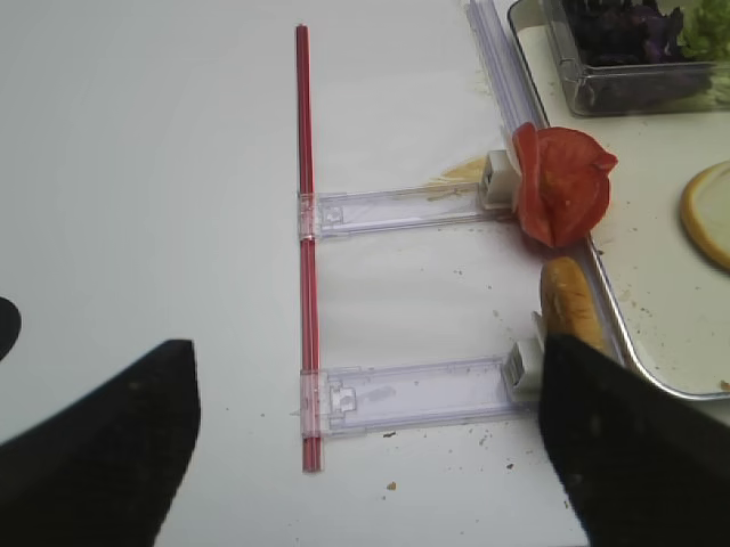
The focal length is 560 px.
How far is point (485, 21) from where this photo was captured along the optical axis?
0.517 metres

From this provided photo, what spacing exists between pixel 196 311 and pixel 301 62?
0.251m

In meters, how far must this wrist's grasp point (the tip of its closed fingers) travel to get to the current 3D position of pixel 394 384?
0.221

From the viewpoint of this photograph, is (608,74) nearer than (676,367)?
No

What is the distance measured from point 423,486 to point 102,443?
0.255 meters

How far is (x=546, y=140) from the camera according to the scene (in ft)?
1.233

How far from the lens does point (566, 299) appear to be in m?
0.263

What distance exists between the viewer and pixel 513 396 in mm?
320

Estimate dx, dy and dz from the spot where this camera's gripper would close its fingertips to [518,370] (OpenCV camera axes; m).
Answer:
(0.081, 0.039, 0.182)

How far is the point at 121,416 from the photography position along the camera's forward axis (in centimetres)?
8.7

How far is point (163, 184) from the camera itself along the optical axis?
432 mm

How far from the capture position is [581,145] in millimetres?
367

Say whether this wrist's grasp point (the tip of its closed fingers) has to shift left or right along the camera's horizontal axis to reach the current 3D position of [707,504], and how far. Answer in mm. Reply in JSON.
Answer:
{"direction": "right", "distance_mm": 39}

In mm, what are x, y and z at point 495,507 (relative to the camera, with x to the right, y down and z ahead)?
(68, 137, 297)

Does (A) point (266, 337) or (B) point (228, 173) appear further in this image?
(B) point (228, 173)

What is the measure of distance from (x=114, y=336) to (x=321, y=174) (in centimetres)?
18.3

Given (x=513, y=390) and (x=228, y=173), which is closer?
(x=513, y=390)

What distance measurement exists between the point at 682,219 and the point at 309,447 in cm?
28.5

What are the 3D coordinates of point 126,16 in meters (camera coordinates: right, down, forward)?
(-0.235, -0.226, 0.552)

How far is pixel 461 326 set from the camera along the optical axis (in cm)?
35.2

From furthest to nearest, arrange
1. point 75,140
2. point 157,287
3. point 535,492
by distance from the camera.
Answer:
point 75,140 > point 157,287 > point 535,492

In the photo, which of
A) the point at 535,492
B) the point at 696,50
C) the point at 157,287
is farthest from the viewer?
the point at 696,50

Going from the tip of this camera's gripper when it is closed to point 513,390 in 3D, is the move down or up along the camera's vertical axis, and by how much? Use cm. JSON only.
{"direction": "down", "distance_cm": 5.2}

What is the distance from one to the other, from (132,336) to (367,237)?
16.8 cm

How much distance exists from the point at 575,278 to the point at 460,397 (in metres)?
0.105

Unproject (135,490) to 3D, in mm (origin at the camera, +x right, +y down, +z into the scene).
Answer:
(-38, 40, 92)

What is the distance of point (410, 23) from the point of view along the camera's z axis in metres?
0.523
